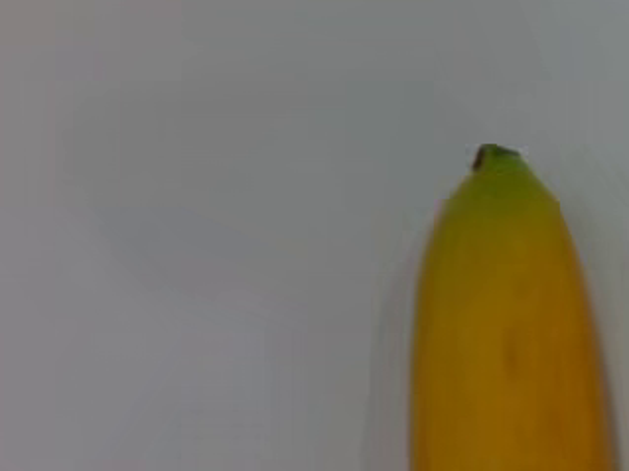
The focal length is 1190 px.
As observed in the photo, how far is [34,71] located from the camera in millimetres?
337

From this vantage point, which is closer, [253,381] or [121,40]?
[253,381]

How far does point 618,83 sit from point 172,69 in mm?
119

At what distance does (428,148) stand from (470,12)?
0.048 meters

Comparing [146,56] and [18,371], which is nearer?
[18,371]

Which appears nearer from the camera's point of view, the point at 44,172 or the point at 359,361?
the point at 359,361

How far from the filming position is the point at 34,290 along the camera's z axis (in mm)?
294

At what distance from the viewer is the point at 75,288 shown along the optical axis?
0.291 metres

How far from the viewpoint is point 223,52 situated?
32.7 cm

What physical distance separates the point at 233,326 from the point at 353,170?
4.9 cm

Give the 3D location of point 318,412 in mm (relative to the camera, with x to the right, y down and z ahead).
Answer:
(1, 38, 259)

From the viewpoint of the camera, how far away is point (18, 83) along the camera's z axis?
0.336m

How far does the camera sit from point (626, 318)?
254mm

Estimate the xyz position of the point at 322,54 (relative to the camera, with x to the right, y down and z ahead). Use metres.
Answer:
(0.002, -0.049, 0.318)

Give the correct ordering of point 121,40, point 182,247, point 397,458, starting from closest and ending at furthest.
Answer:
point 397,458 → point 182,247 → point 121,40

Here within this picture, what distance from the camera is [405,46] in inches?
12.33

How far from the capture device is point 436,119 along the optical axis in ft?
0.968

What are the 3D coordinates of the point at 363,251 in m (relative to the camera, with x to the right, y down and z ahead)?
(0.011, 0.004, 0.278)

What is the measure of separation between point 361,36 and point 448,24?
23mm

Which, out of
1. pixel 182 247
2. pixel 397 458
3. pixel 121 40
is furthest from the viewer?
pixel 121 40

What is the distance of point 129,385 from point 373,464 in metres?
0.060

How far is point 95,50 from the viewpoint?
0.337m

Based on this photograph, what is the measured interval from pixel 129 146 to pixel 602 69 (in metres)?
0.123
